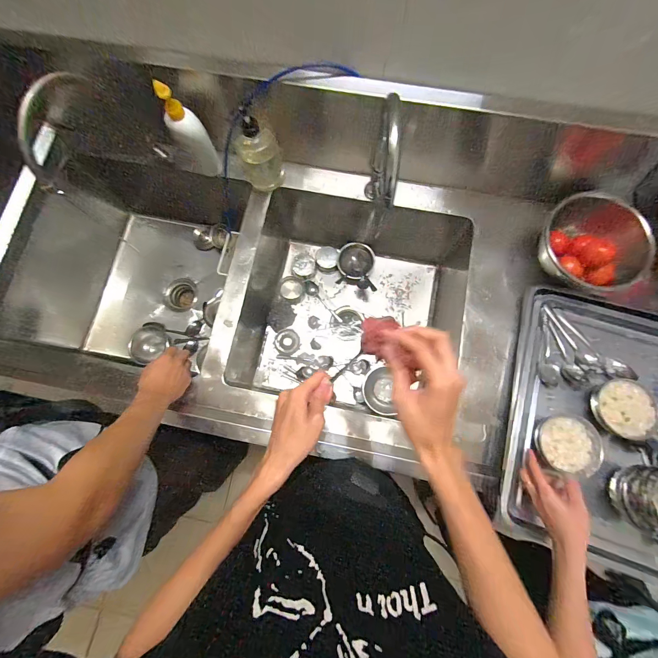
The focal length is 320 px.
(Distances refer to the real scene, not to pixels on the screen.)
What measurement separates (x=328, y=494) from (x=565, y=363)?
555 mm

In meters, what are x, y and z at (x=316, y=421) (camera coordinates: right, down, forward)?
(-0.016, 0.114, 0.391)

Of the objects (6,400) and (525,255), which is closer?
(525,255)

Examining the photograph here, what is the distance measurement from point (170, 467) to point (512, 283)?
0.872 meters

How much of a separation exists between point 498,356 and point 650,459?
0.316 m

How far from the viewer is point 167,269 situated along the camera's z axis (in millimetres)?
1129

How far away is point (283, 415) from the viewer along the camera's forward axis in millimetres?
400

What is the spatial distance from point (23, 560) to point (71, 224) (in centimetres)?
98.8

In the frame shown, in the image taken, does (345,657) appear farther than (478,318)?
No

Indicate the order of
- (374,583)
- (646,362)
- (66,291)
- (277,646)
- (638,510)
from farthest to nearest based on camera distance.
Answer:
1. (66,291)
2. (646,362)
3. (638,510)
4. (374,583)
5. (277,646)

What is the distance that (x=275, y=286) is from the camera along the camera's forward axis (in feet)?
3.297

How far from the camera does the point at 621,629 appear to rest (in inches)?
21.44

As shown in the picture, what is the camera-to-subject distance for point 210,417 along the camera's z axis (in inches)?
26.81

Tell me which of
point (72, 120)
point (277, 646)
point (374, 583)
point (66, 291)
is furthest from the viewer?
point (66, 291)

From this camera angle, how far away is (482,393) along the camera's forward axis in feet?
2.250

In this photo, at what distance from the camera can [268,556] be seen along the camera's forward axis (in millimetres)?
385

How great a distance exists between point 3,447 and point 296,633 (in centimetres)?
46.6

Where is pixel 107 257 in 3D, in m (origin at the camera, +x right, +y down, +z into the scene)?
(-0.771, -0.249, 1.102)

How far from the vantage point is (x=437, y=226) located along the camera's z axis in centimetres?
94.9

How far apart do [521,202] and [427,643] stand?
865 millimetres

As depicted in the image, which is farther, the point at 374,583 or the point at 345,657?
the point at 374,583

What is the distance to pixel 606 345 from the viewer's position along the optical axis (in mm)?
670

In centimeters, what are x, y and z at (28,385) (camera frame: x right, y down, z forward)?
(-73.3, 13.9, 77.4)
